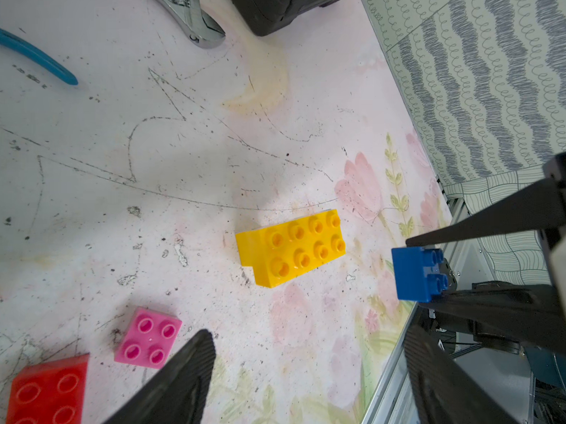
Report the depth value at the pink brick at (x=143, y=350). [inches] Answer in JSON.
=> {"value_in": 6.7}
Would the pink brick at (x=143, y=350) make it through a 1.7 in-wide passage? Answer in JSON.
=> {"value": true}
